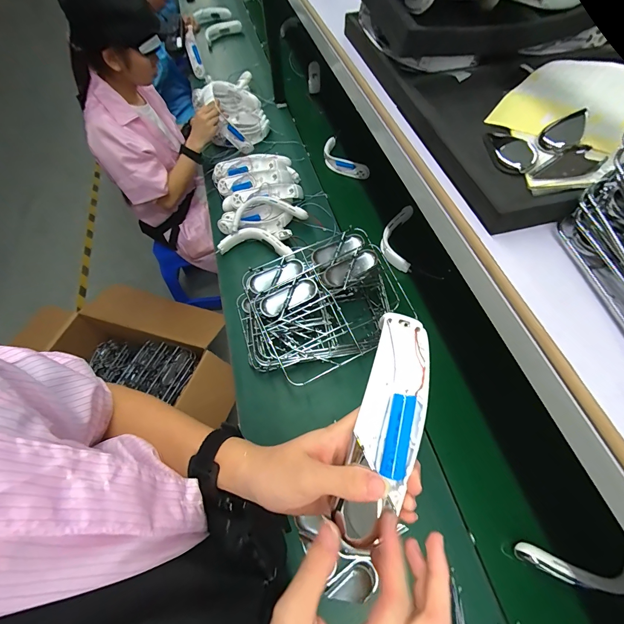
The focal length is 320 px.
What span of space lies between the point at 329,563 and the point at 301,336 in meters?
0.545

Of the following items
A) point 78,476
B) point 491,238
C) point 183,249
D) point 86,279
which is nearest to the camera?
point 78,476

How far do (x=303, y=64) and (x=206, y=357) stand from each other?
4.552 feet

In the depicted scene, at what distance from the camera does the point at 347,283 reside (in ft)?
2.499

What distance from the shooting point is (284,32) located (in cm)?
156.6

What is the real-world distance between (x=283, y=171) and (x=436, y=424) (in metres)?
0.843

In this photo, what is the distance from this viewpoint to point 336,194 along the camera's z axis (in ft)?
3.891

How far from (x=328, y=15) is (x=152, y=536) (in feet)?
3.705

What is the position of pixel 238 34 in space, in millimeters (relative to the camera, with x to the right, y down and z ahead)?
(-398, -1500, 1736)

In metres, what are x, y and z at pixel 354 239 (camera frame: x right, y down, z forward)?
(0.104, -0.177, 0.786)

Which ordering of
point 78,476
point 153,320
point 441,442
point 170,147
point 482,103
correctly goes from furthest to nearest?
point 153,320, point 170,147, point 441,442, point 482,103, point 78,476

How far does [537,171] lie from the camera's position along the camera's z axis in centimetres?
40.2

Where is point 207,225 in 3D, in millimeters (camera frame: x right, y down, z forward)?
(-387, -321, 1189)

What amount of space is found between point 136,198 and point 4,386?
969 millimetres

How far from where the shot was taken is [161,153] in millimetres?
1019

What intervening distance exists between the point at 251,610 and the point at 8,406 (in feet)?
0.867

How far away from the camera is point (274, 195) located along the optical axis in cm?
97.0

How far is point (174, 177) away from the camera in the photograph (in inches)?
40.22

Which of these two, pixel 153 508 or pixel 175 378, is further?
pixel 175 378

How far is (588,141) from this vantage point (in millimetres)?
400

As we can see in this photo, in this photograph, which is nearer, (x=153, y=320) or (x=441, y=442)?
(x=441, y=442)

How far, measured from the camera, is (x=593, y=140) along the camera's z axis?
0.402 meters
